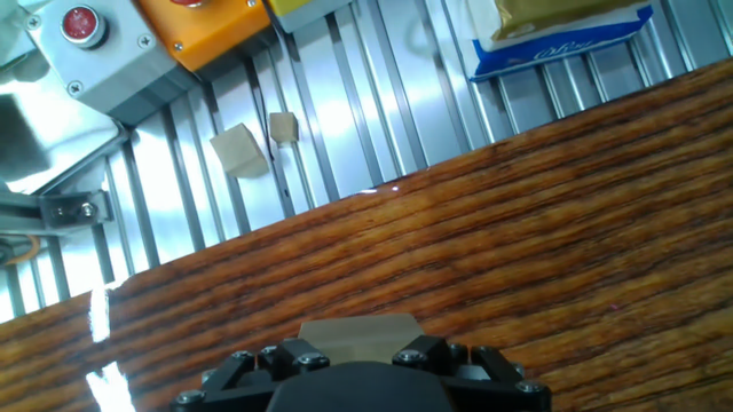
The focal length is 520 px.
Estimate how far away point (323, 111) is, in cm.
44.7
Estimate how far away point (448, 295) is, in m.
0.424
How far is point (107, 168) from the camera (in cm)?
44.7
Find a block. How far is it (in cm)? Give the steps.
Pixel: (235, 144)
Endpoints: (228, 131), (251, 177)
Span in the image = sqrt((251 - 228)**2 + (177 - 131)**2) = 51 px
Physical span ~ 4.2 cm
Distance from the camera = focal length * physical span / span in the image = 520 * 4.2 / 51 = 42.8 cm
